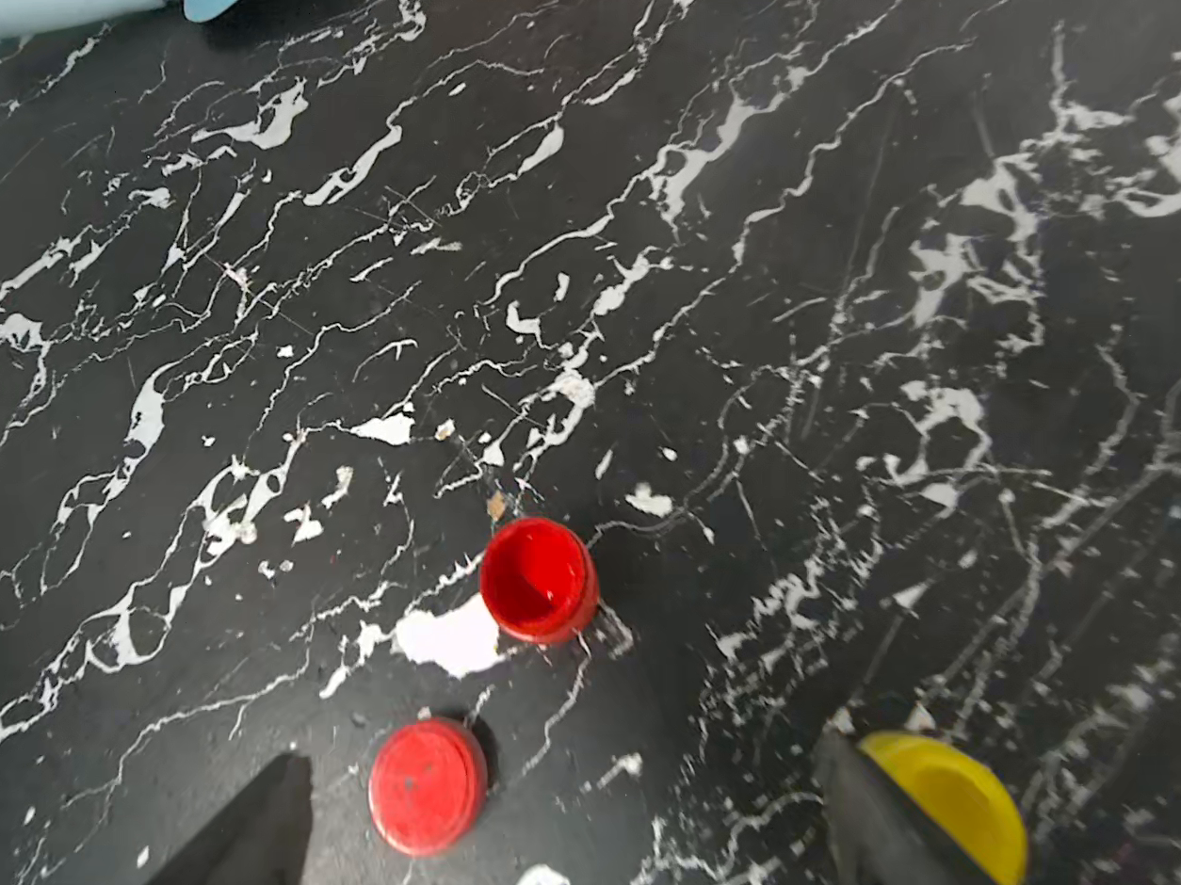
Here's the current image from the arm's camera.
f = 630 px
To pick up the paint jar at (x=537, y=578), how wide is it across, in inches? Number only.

1.3

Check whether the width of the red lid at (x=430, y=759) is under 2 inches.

yes

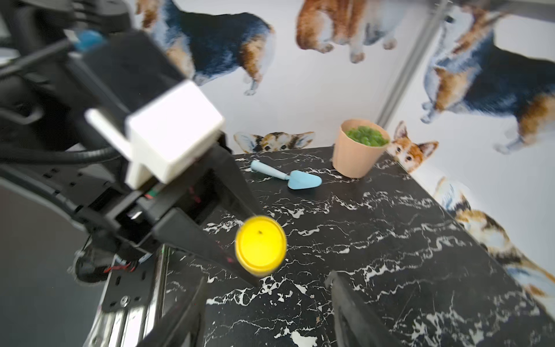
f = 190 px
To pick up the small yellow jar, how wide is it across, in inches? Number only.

1.3

